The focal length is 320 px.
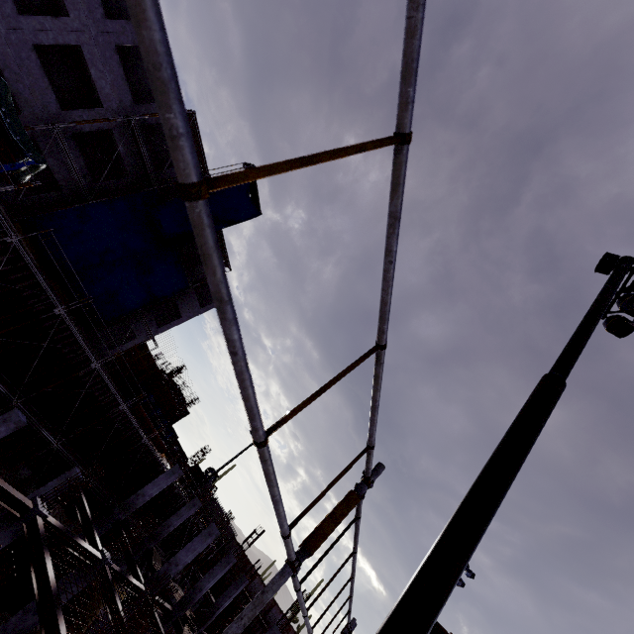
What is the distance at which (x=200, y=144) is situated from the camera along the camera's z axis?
22250 millimetres

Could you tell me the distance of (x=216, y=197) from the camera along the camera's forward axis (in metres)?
24.3

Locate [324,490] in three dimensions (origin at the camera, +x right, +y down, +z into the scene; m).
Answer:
(0.03, 0.71, 1.29)

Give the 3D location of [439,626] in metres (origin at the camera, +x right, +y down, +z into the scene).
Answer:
(2.05, 5.19, 5.32)

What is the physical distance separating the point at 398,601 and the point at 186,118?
163 inches

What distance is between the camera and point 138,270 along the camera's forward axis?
75.0 ft

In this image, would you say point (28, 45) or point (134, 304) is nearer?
point (28, 45)

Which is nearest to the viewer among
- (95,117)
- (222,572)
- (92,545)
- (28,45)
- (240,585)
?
(92,545)

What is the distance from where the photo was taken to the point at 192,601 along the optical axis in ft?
65.6

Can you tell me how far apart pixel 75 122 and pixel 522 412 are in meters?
25.4

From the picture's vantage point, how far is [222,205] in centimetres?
2486

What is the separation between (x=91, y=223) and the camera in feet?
64.8

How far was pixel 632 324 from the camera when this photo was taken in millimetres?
7840

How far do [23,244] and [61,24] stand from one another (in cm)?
1216

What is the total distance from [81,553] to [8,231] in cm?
1456

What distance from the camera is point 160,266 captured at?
2388cm

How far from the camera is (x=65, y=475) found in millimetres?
16281

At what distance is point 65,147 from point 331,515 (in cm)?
2365

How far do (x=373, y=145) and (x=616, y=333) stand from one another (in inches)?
419

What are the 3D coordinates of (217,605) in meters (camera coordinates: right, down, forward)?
(-7.36, 21.35, 23.44)

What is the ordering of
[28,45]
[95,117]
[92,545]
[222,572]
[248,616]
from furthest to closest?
[222,572] > [95,117] > [28,45] > [92,545] > [248,616]

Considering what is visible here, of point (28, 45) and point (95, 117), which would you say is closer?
point (28, 45)
